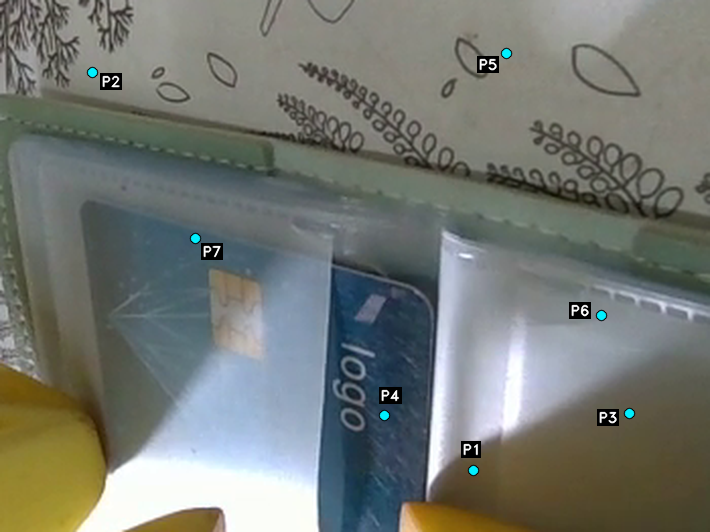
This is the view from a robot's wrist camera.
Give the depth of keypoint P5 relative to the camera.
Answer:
7.7 centimetres
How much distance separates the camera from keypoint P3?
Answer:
7.9 centimetres
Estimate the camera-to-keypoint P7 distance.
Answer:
10.7 centimetres
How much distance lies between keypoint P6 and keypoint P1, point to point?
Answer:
2.6 centimetres
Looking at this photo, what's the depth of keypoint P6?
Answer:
7.7 centimetres
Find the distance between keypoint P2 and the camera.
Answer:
11.3 centimetres
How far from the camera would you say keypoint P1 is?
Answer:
9.3 centimetres
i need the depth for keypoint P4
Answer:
9.8 centimetres
